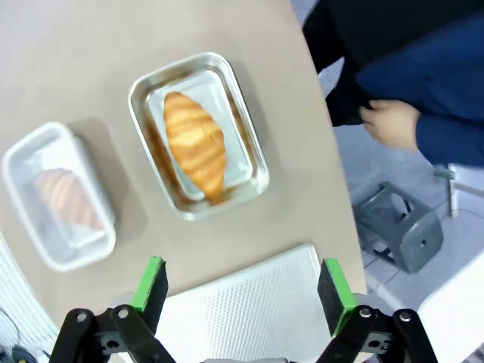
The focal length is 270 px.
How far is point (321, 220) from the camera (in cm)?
42.3
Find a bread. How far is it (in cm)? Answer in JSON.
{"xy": [195, 136], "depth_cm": 31.9}
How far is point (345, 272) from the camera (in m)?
0.454
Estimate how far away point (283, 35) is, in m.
0.349
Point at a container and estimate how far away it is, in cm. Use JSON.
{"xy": [59, 200], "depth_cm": 31.4}
